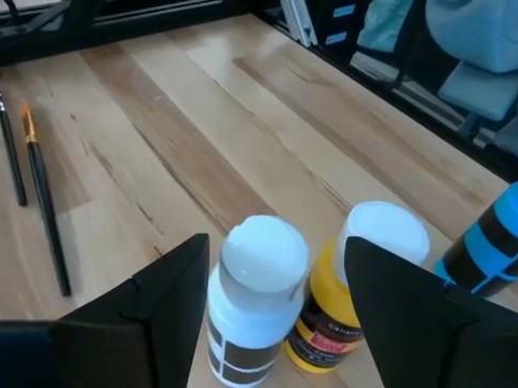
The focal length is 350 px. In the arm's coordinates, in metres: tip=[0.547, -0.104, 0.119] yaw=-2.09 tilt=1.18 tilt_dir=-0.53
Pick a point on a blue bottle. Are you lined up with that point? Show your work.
Blue bottle: at (512, 233)
Where the gripper would land if it went straight down: (281, 257)
Error right in the picture ≈ 0.115 m
Error up in the picture ≈ 0.041 m
Picture right, in the arm's axes = (cos(yaw), sin(yaw)) = (cos(-2.09), sin(-2.09)) = (-0.496, -0.868)
Picture up, in the arm's axes = (-sin(yaw), cos(yaw)) = (0.868, -0.496)
Move = error right × picture right + error up × picture up = 0.115 × (-0.496, -0.868) + 0.041 × (0.868, -0.496) = (-0.021, -0.120) m
Goal = tip + move = (0.547, -0.104) + (-0.021, -0.120) = (0.526, -0.224) m
Length of the move = √((-0.021)² + (-0.120)²) = 0.122 m
Lined up (within 0.02 m)? 0.122 ≥ 0.02, so no
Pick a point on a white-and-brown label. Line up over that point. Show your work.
White-and-brown label: at (246, 357)
Where the gripper would land if it went straight down: (281, 257)
Error right in the picture ≈ -0.010 m
Error up in the picture ≈ -0.013 m
Picture right, in the arm's axes = (cos(yaw), sin(yaw)) = (cos(-2.09), sin(-2.09)) = (-0.496, -0.868)
Picture up, in the arm's axes = (-sin(yaw), cos(yaw)) = (0.868, -0.496)
Move = error right × picture right + error up × picture up = -0.010 × (-0.496, -0.868) + (-0.013) × (0.868, -0.496) = (-0.006, 0.015) m
Goal = tip + move = (0.547, -0.104) + (-0.006, 0.015) = (0.541, -0.089) m
Length of the move = √((-0.006)² + 0.015²) = 0.016 m
Lined up before the move (within 0.02 m)? 0.016 < 0.02, so yes
